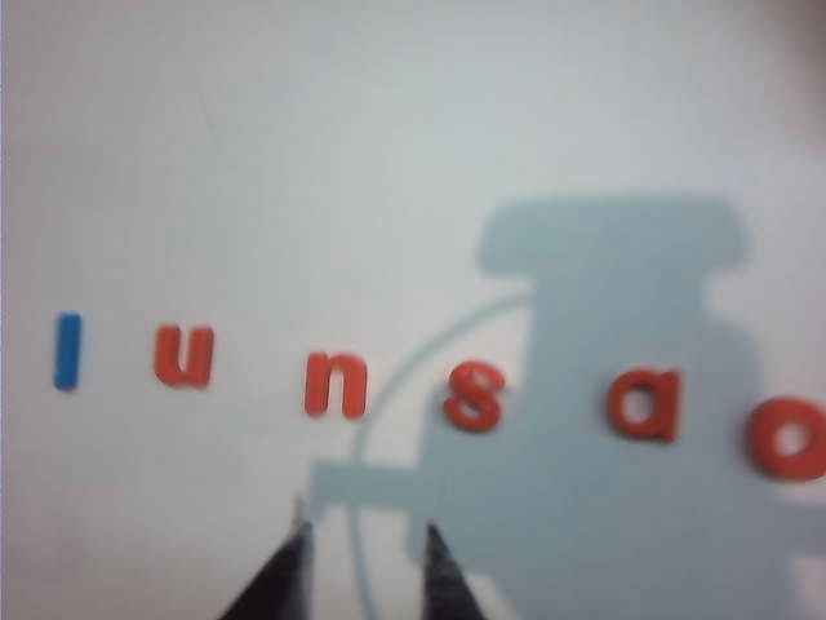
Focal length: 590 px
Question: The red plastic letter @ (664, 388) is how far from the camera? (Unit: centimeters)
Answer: From where the picture was taken, the red plastic letter @ (664, 388) is about 18.8 centimeters away.

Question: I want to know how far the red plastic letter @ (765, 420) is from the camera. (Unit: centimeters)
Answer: The range from the camera to the red plastic letter @ (765, 420) is 18.1 centimeters.

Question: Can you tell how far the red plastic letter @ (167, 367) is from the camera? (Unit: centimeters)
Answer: The red plastic letter @ (167, 367) has a depth from the camera of 24.0 centimeters.

